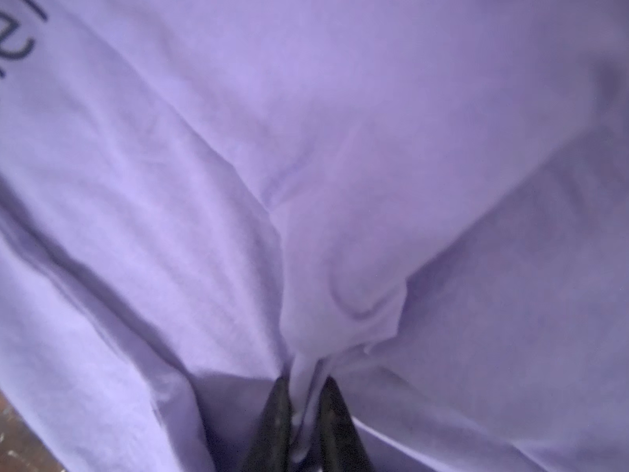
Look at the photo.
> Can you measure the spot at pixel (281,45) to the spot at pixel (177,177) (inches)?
1.7 in
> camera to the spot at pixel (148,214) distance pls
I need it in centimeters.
7.8 cm
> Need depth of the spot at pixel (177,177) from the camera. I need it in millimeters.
76 mm
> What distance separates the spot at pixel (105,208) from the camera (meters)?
0.078 m
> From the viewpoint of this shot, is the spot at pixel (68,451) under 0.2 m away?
yes
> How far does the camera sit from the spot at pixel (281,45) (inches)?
2.7 in
